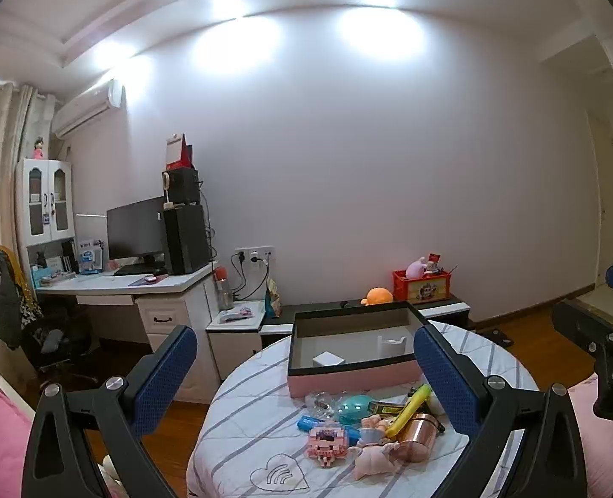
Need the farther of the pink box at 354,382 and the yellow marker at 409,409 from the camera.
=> The pink box.
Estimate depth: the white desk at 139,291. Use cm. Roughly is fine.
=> 109 cm.
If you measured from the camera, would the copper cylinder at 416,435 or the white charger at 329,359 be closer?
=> The copper cylinder.
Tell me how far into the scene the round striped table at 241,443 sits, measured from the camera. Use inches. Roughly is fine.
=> 11 in.
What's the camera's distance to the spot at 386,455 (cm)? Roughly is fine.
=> 21 cm.
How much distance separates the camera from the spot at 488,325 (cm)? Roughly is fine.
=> 162 cm.
